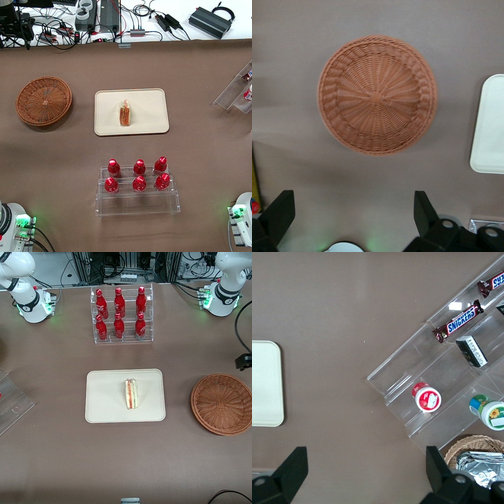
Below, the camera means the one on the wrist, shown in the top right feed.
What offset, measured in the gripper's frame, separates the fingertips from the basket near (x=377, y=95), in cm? Move 3.0 cm right, 7.7 cm up and 38.5 cm forward.
